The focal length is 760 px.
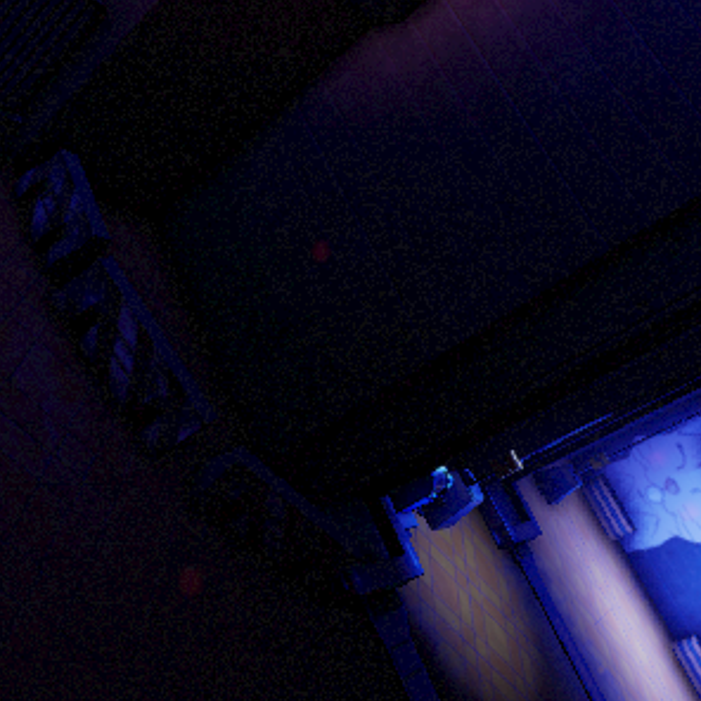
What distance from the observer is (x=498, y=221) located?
10106mm

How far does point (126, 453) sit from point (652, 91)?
24.7 feet

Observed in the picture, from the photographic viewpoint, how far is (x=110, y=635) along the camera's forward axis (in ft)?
23.9

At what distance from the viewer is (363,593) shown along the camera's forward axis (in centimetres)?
1099

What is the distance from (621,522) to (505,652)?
14.0 meters

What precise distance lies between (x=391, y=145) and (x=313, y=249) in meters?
1.82

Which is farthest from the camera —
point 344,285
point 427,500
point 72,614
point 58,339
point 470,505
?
point 470,505

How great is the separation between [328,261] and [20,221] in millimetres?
4317

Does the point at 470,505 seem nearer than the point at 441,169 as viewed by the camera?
No

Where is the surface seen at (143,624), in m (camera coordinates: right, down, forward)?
(-2.23, 2.94, 7.74)

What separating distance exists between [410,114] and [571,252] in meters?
3.04

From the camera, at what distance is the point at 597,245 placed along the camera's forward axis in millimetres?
9504

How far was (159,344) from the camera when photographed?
930cm

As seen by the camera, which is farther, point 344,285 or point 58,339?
point 344,285

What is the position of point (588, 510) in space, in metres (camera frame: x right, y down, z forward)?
(8.20, 5.74, 27.53)

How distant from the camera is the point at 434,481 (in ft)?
44.9

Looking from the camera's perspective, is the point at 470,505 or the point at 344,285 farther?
the point at 470,505

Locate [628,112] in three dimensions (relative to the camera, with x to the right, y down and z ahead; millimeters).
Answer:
(3198, -2755, 9540)

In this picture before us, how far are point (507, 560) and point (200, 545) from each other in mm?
10724

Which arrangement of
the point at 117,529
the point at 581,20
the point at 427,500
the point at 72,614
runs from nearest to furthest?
the point at 72,614
the point at 117,529
the point at 581,20
the point at 427,500

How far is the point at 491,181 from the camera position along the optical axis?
10216 mm

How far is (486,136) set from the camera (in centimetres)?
1032

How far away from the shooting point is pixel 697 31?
932 cm
